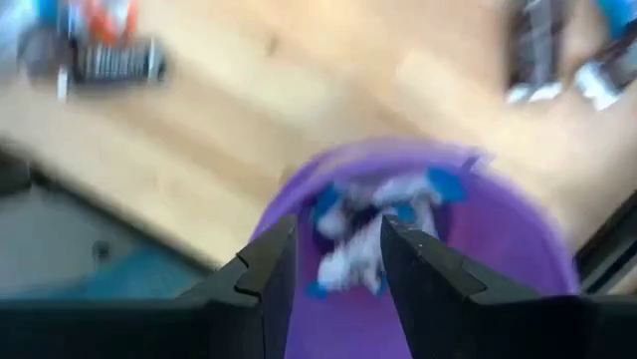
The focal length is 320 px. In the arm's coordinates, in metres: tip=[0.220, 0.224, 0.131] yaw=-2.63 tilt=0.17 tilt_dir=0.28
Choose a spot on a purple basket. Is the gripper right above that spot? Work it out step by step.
Purple basket: pixel (343, 327)
Going straight down, the gripper lands at: (361, 144)
Offset right in the image ≈ -0.003 m
Offset up in the image ≈ -0.098 m
Image right, in the arm's axes = (cos(yaw), sin(yaw)) = (cos(-2.63), sin(-2.63)) = (-0.872, -0.490)
Image up, in the arm's axes = (-sin(yaw), cos(yaw)) = (0.490, -0.872)
Move = offset right * image right + offset up * image up = -0.003 * (-0.872, -0.490) + (-0.098) * (0.490, -0.872) = (-0.045, 0.087) m
Target = tip + move = (0.220, 0.224) + (-0.045, 0.087) = (0.175, 0.311) m
Distance to move = sqrt((-0.045)^2 + 0.087^2) = 0.098 m
Lined up (within 0.02 m)? 0.098 >= 0.02, so no
